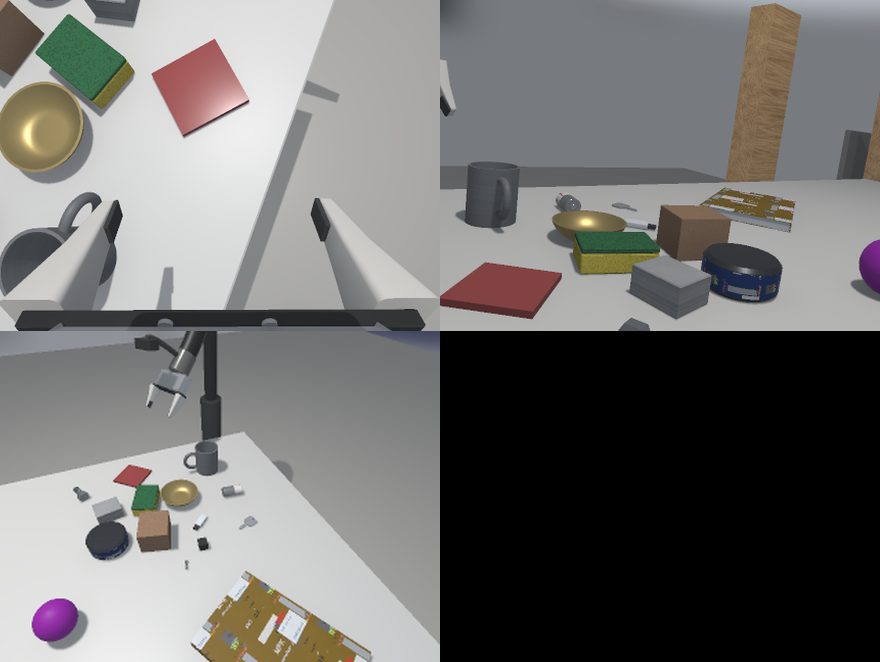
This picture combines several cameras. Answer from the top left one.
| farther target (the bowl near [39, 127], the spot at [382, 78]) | spot at [382, 78] |
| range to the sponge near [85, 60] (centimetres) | 30.4 |
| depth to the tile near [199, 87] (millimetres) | 313 |
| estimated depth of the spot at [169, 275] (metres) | 0.285 |
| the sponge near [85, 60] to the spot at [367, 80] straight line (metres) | 1.011 |
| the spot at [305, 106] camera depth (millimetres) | 1050 |
